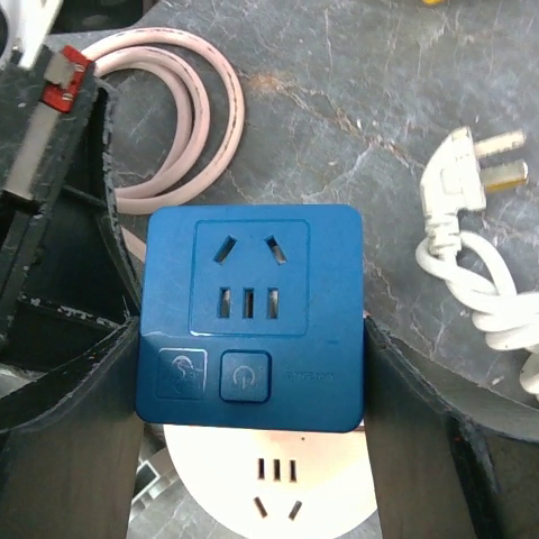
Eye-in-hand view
> What gripper opening do I need for the blue square plug adapter at (253, 281)? Reply in plain English.
A gripper closing on the blue square plug adapter at (253, 281) needs an opening of about 5.6 centimetres.
> For this image, determine the depth of the blue square plug adapter at (253, 281). Reply in plain English.
The blue square plug adapter at (253, 281) lies at roughly 12.4 centimetres from the camera.
> What depth does the camera see the socket at (280, 483) at? Reply in plain English.
Seen from the camera, the socket at (280, 483) lies at a depth of 18.9 centimetres.
